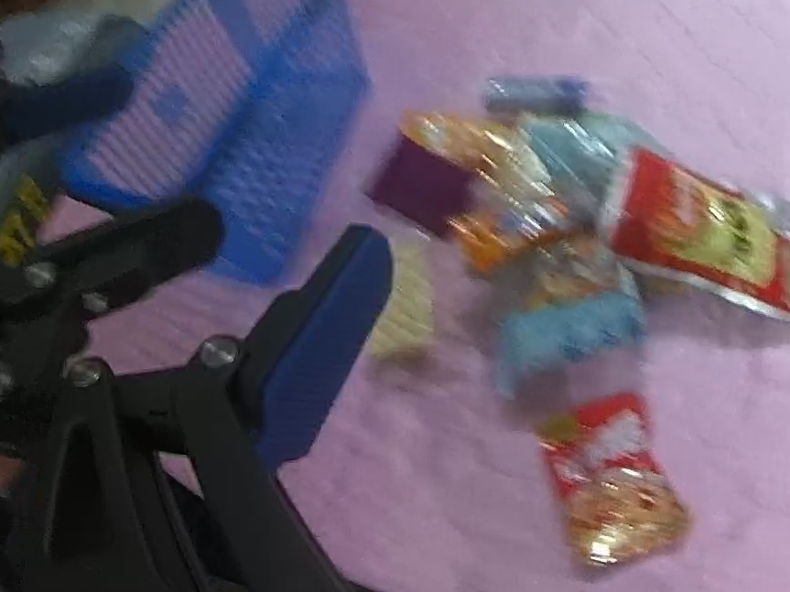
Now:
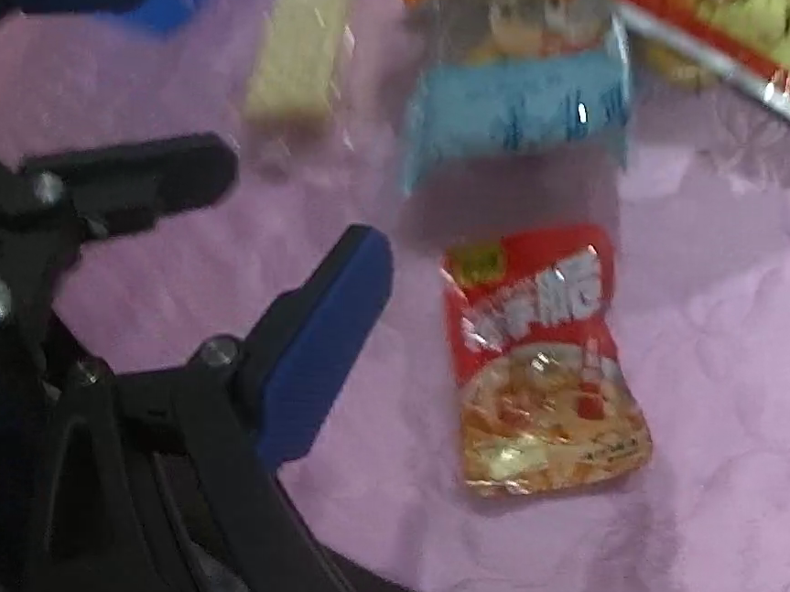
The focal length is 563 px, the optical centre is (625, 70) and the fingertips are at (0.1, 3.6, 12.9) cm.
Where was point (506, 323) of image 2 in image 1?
[584, 461]
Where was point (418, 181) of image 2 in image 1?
[513, 387]
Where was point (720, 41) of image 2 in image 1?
[692, 268]
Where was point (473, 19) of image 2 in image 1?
[527, 277]
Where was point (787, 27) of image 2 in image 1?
[735, 250]
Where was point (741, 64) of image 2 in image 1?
[707, 279]
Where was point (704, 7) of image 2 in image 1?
[677, 249]
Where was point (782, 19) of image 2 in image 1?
[730, 245]
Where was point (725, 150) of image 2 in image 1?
[708, 331]
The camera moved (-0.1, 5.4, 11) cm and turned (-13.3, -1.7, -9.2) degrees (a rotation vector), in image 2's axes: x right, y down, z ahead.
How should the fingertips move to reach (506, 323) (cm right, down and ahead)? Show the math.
In image 1: (584, 461)
Lens distortion: too large to triangulate
Depth ≈ 17.2 cm
Right of the camera ≈ -4.0 cm
Down from the camera ≈ 8.5 cm
From the fingertips = (right, down, depth) − fingertips = (-4.0, 8.5, 17.2) − (0.1, 3.6, 12.9) = (-4.1, 4.9, 4.3) cm
Between the fingers? no
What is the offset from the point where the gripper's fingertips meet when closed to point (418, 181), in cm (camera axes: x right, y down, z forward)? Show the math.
In image 1: (513, 387)
Lens distortion: too large to triangulate
Depth ≈ 18.7 cm
Right of the camera ≈ -7.3 cm
Down from the camera ≈ 3.9 cm
From the fingertips = (right, down, depth) − fingertips = (-7.3, 3.9, 18.7) − (0.1, 3.6, 12.9) = (-7.4, 0.3, 5.8) cm
Between the fingers? no
